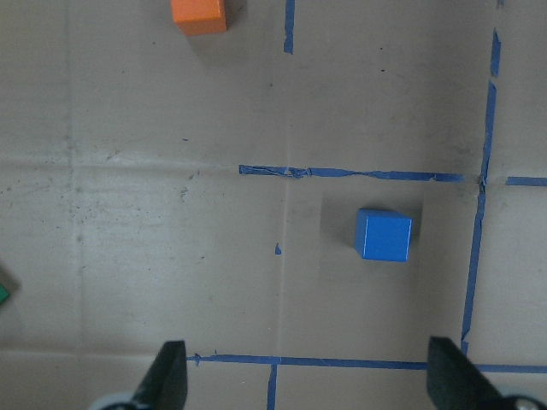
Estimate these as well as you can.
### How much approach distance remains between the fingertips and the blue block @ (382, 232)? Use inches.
Around 10.6 inches.

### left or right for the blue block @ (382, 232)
Right.

